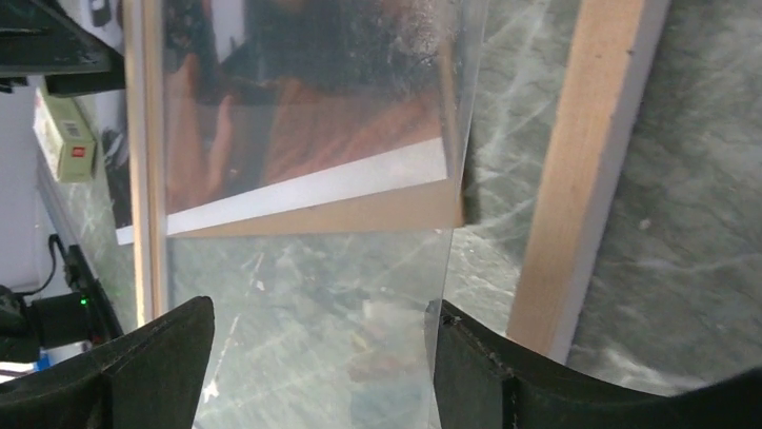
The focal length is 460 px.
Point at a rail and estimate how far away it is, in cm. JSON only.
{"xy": [582, 158], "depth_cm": 12.8}
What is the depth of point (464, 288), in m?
0.185
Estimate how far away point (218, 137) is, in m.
0.300
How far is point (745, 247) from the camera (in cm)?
12.1
